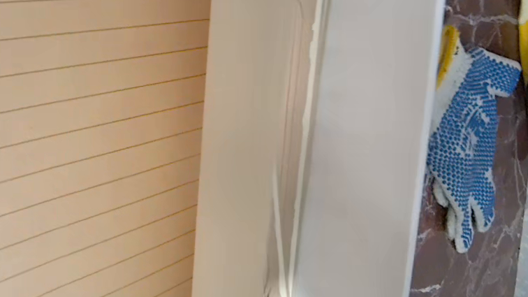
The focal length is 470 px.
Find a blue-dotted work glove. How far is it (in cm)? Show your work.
Pixel: (478, 77)
Edge pixels: (450, 238), (483, 50)
Span in pixels = √((483 - 450)² + (238 - 50)²) = 191 px
Actual span ≈ 15.6 cm
Depth = focal length × actual span / span in pixels = 470 × 15.6 / 191 = 38.4 cm
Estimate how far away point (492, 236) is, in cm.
49.3
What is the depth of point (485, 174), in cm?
41.8
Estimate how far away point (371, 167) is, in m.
0.259
